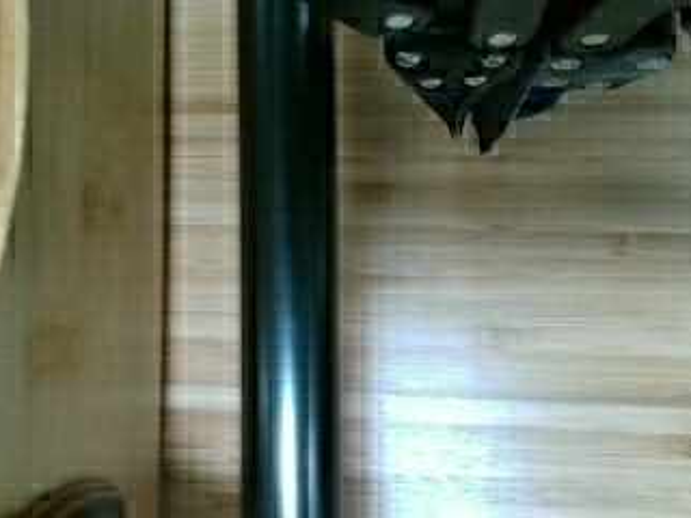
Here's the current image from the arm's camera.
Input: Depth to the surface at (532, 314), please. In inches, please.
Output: Roughly 7.6 inches from the viewpoint.
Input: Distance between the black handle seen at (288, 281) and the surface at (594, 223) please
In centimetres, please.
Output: Close to 10.4 centimetres.
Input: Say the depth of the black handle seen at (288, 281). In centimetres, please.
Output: Approximately 13.5 centimetres.
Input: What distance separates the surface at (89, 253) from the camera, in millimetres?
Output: Around 160 millimetres.
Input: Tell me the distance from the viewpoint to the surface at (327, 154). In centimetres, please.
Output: Around 14.3 centimetres.
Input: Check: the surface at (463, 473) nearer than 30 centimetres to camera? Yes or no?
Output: Yes
